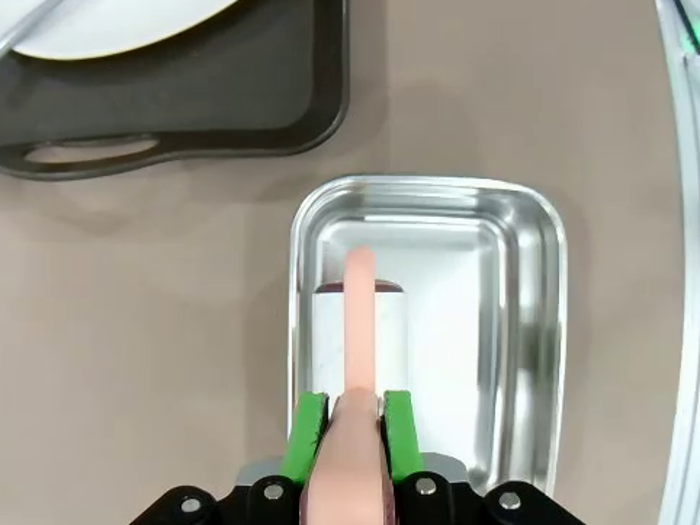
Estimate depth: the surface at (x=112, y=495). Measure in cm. 26.4 centimetres
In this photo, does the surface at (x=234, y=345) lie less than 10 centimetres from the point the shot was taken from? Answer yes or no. no
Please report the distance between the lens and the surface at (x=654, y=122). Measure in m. 0.296 metres
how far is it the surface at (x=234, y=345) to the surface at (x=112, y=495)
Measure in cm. 11.8 centimetres
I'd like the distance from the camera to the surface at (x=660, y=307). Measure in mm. 291 millimetres
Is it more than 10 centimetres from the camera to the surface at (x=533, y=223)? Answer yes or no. yes
